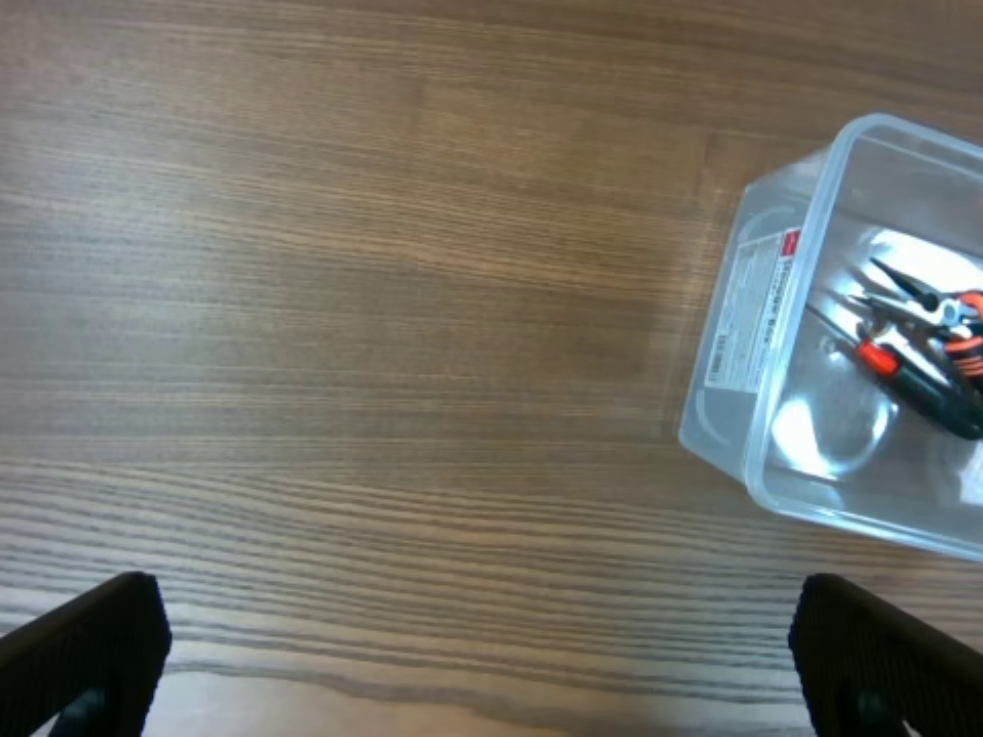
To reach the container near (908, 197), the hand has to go right.
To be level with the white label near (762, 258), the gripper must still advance 9.8 inches.
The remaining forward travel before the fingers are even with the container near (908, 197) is 12.8 inches.
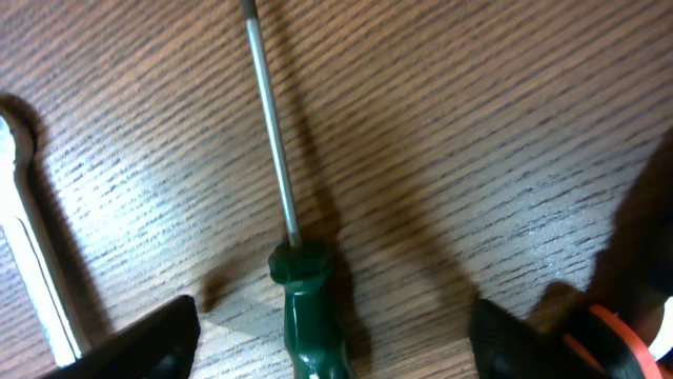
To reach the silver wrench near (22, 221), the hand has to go left.
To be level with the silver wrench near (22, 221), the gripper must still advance 0.3 inches.
